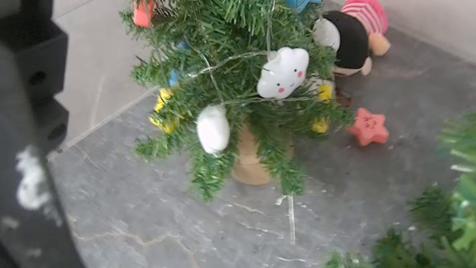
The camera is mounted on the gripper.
Horizontal move in the image needed to bring the pink star to the white cloud: left.
For the white cloud versus the pink star in the camera frame, the vertical direction is up.
Against the pink star, in depth from the camera, the white cloud is closer.
In distance from the camera, the white cloud compared with the small doll is closer.
Considering only the image's vertical axis, the way the pink star lies from the small doll is down.
In order to be centred horizontally, the small doll would have to be shifted to the left.
